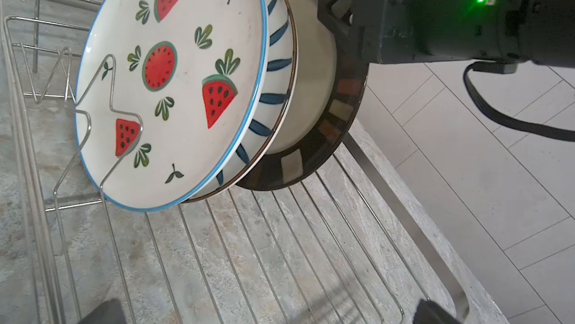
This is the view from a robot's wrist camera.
Prompt: If you pull the watermelon plate located at <176, 71> toward the centre of the photo, on which side of it are you, right or left?
[A] left [B] right
Response: B

Prompt: If someone accidentally deleted half the image and the watermelon plate located at <176, 71> vanished, which half went, left or right?
[A] left [B] right
Response: A

